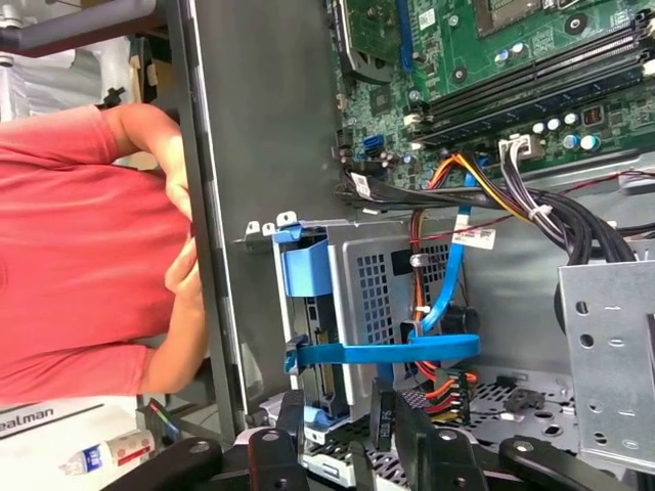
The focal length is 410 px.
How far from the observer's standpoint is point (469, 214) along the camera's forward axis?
0.839ft

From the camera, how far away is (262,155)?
1.000 ft

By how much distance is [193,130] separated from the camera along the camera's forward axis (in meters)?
0.27

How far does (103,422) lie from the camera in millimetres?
2253

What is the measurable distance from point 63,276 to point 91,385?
0.633 feet

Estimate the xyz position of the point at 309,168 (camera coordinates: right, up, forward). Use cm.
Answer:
(-1.3, 7.0, 34.7)

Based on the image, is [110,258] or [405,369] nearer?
[405,369]

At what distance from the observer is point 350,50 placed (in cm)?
27.9

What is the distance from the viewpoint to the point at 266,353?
28.8cm

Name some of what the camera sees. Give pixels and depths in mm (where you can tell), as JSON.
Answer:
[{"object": "disk", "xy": [309, 339]}, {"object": "blue data cable", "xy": [409, 351]}, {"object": "red shirt", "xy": [72, 257], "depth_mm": 668}]

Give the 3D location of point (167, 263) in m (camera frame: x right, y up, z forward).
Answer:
(-0.298, -0.025, 0.765)

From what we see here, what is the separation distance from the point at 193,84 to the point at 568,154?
243mm

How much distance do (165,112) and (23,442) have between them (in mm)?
2096

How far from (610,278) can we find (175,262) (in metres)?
0.49

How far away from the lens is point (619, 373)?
0.12 metres

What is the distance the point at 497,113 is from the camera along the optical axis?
0.812 feet

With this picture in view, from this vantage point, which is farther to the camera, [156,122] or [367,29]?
[156,122]

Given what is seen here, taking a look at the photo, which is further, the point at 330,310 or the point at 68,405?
the point at 68,405
